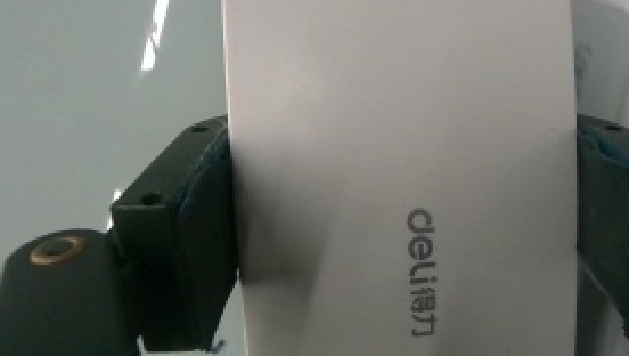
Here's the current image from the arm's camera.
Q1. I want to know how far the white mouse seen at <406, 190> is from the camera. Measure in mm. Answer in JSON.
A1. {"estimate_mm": 88}

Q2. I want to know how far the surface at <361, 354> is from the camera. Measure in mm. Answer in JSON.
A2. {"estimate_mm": 92}

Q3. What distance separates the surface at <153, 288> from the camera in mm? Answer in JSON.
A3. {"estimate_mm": 74}

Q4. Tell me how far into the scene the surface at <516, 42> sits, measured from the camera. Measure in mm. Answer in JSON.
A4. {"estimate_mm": 83}

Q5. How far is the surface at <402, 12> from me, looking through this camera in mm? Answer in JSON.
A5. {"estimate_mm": 85}

